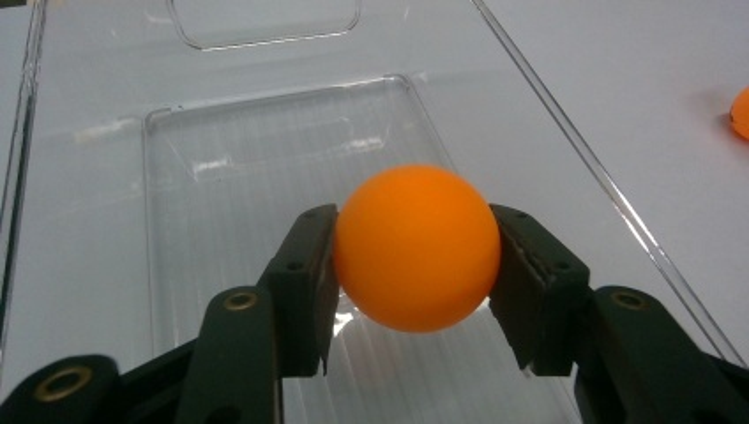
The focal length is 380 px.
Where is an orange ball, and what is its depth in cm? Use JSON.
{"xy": [440, 272], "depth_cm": 7.4}
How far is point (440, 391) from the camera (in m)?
0.154
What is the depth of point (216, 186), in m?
0.192
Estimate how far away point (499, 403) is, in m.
0.154
